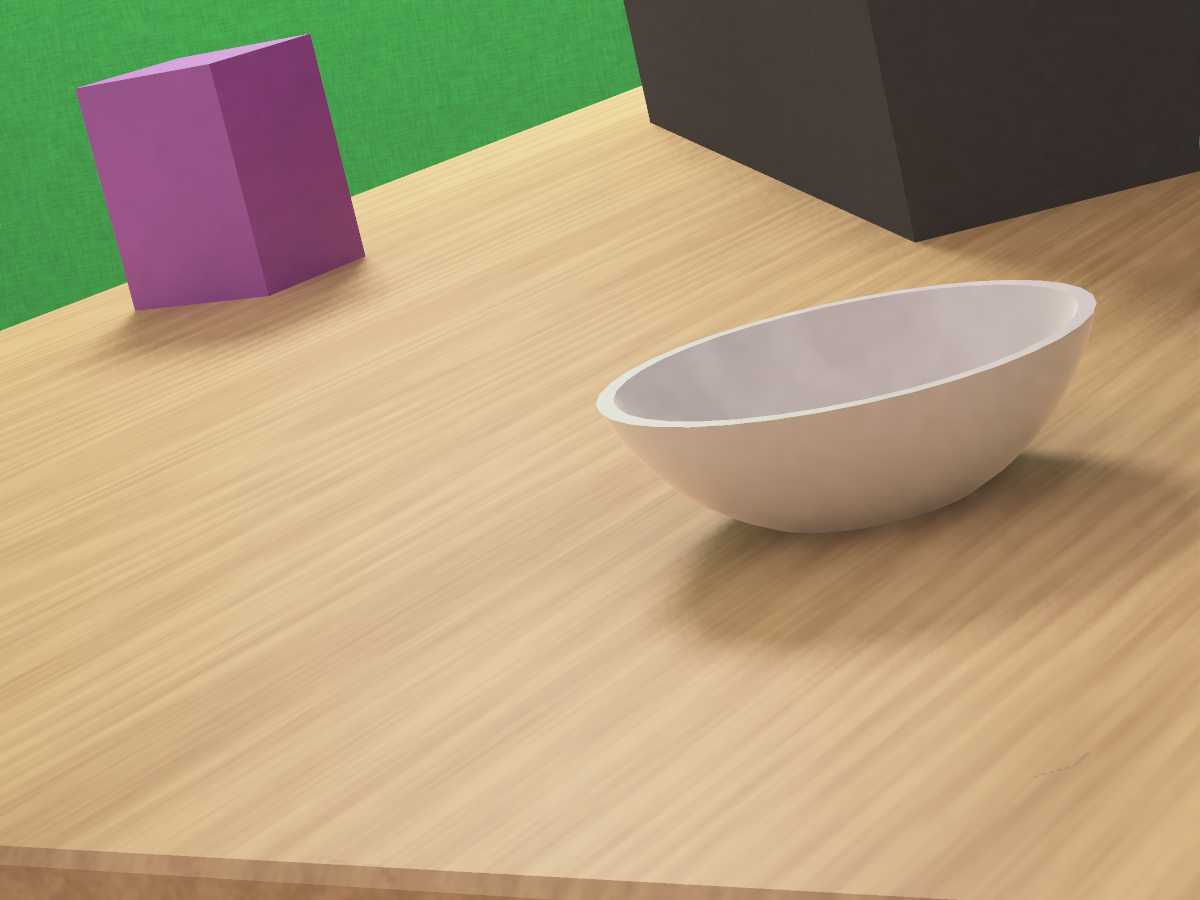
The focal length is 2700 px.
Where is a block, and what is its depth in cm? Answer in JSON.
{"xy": [222, 174], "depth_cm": 84.1}
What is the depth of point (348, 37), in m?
3.109
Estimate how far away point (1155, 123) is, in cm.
68.7
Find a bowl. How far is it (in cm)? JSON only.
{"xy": [861, 439], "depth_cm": 41.7}
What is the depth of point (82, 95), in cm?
86.4
